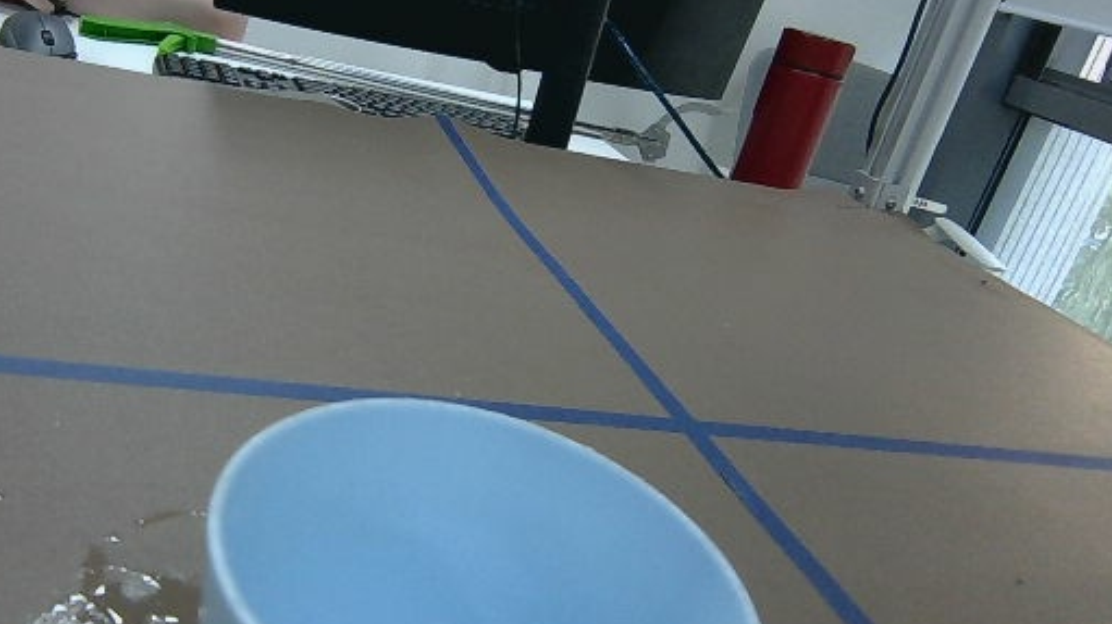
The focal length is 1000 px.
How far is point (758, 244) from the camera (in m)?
0.647
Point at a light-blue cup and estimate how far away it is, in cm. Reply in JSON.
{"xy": [458, 609], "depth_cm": 17.7}
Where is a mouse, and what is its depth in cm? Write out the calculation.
Position in the image: (38, 33)
Edge pixels: (1, 25), (71, 38)
Apparent size = √((71 − 1)² + (38 − 25)²) = 71 px
Actual size ≈ 7.2 cm
Distance from the camera = focal length × actual size / apparent size = 1000 × 7.2 / 71 = 101.4 cm
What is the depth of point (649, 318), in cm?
47.8
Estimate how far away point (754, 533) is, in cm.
32.4
